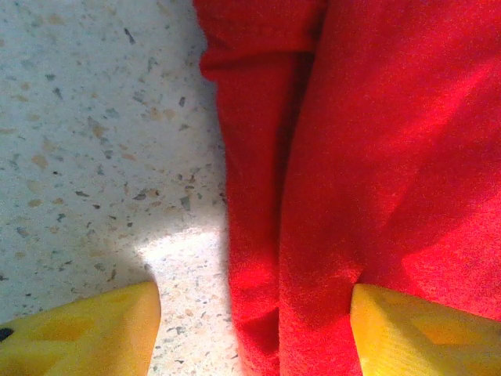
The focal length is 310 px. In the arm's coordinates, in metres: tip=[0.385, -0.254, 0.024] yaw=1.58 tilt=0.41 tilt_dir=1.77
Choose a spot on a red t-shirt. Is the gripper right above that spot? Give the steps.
Red t-shirt: at (376, 157)
Going straight down, the gripper lands at: (254, 299)
Error right in the image: about 0.027 m
Error up in the image: about 0.045 m
Image right, in the arm's axes = (cos(yaw), sin(yaw)) = (cos(1.58), sin(1.58)) = (-0.009, 1.000)
Image up, in the arm's axes = (-sin(yaw), cos(yaw)) = (-1.000, -0.009)
Move = error right * image right + error up * image up = 0.027 * (-0.009, 1.000) + 0.045 * (-1.000, -0.009) = (-0.045, 0.027) m
Target = tip + move = (0.385, -0.254) + (-0.045, 0.027) = (0.340, -0.227) m
Distance to move = sqrt((-0.045)^2 + 0.027^2) = 0.052 m
Lined up (within 0.02 m)? 0.052 >= 0.02, so no
